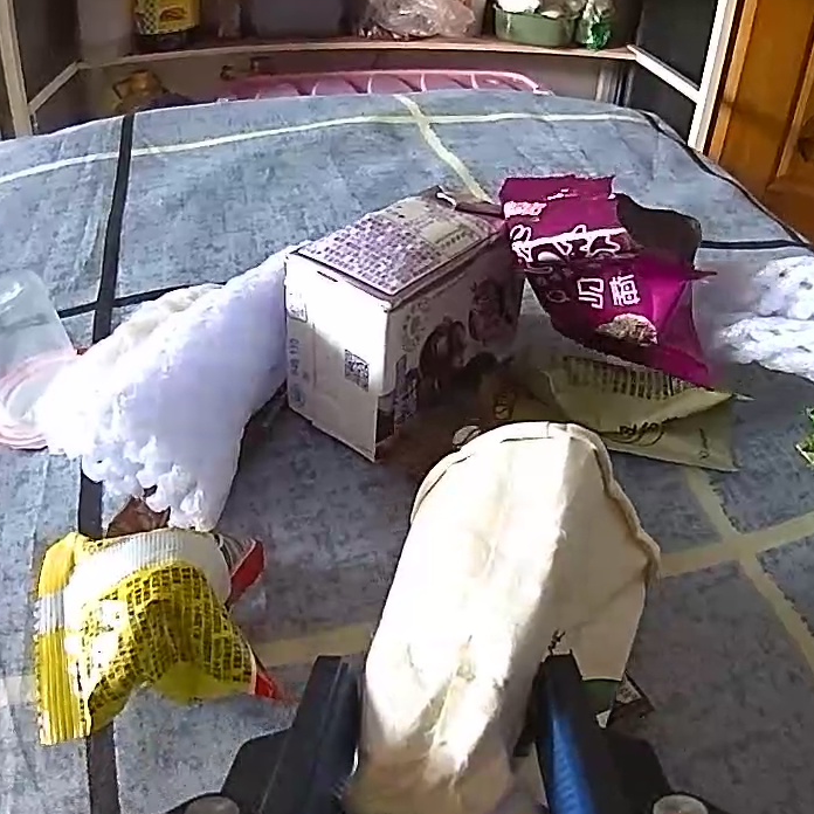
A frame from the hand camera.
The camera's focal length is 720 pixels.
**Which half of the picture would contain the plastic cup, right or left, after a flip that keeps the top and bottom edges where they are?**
right

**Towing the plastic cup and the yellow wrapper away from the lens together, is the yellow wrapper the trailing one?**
yes

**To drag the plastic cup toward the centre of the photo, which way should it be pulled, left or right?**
right

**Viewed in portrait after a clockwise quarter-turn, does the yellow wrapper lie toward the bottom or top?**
top

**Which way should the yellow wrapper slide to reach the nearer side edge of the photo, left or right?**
left

